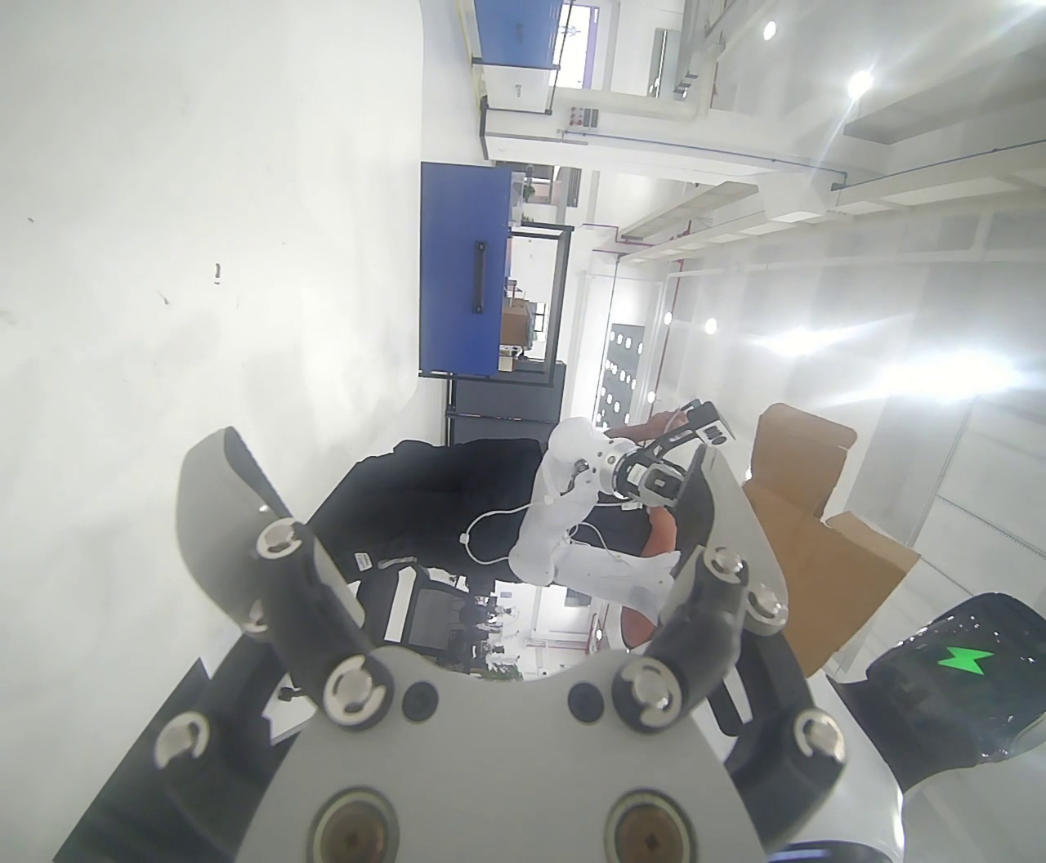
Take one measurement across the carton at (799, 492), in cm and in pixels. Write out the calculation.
Actual size ≈ 19.5 cm
Edge pixels: (761, 415), (865, 622)
Size in the image = √((865 − 761)² + (622 − 415)²) = 232 px
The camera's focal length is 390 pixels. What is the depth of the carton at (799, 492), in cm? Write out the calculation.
Distance = focal length × actual size / size in the image = 390 × 19.5 / 232 = 32.8 cm
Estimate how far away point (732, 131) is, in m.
4.796
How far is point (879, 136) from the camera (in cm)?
412.3
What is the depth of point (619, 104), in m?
4.967
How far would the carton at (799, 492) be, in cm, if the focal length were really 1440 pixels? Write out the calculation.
Distance = focal length × actual size / size in the image = 1440 × 19.5 / 232 = 121.0 cm
